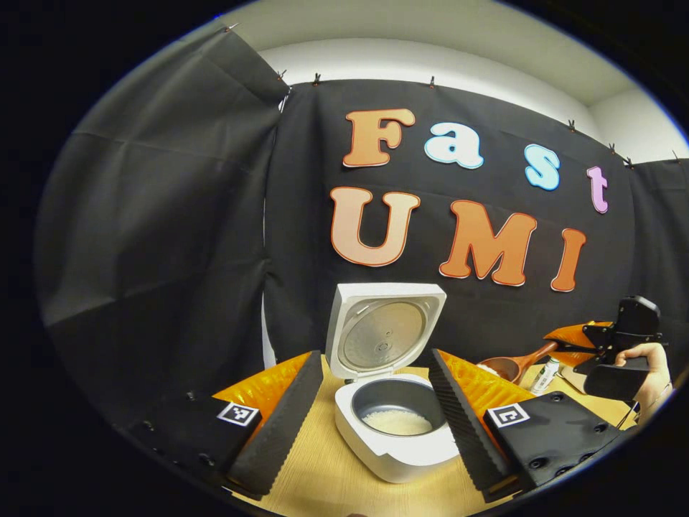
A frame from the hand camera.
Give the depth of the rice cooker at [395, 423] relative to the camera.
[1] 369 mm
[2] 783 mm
[1] 369 mm
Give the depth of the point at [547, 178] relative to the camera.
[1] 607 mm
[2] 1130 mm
[1] 607 mm
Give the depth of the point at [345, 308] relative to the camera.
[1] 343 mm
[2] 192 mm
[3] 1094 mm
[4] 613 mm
[1] 343 mm
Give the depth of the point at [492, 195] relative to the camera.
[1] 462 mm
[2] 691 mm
[2] 691 mm
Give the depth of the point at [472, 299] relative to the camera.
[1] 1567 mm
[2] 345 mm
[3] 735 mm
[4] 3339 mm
[3] 735 mm
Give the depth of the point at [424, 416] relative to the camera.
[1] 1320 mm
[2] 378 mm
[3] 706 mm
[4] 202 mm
[2] 378 mm
